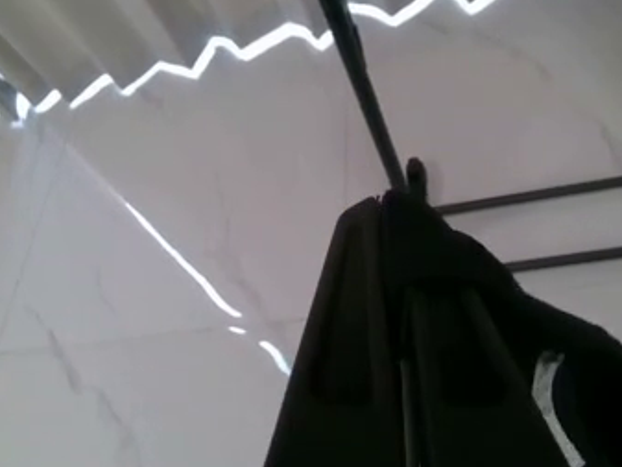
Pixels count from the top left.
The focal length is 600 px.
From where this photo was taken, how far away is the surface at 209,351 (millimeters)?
around 1121 millimeters
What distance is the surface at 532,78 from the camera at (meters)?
around 1.203 meters
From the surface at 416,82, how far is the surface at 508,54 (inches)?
around 7.8 inches
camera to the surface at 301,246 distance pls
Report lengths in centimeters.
around 116.9 centimeters
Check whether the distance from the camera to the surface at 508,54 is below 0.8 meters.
no
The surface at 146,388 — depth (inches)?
around 44.2 inches
